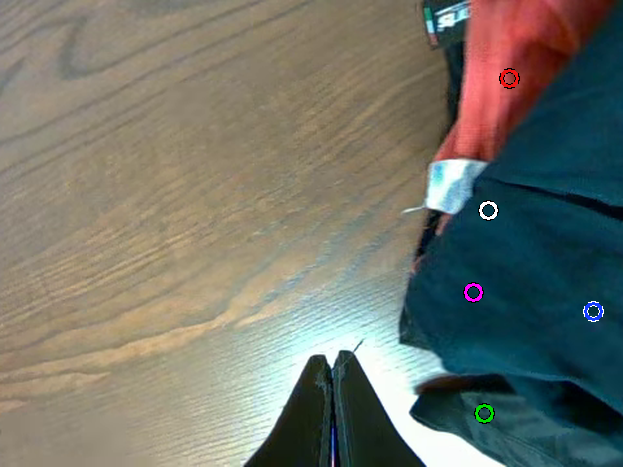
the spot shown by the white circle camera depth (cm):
16.5
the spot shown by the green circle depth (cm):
29.2
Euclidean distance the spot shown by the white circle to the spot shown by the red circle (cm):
6.9
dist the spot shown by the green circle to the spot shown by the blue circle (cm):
18.3
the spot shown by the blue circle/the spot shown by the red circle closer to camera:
spot shown by the blue circle
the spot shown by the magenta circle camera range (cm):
16.1
